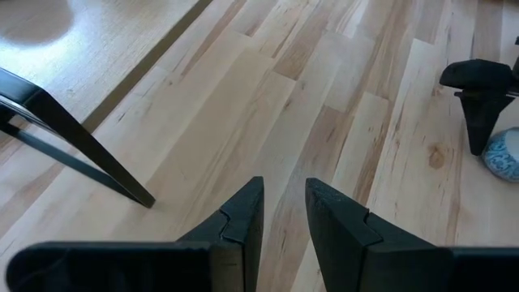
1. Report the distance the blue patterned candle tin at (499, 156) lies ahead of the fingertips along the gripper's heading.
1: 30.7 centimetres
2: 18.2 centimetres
2
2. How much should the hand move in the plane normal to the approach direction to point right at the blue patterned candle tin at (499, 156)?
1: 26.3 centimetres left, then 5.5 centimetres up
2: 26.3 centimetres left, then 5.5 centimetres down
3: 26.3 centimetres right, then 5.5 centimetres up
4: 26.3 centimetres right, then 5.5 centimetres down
4
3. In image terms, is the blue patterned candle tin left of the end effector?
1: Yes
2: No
2
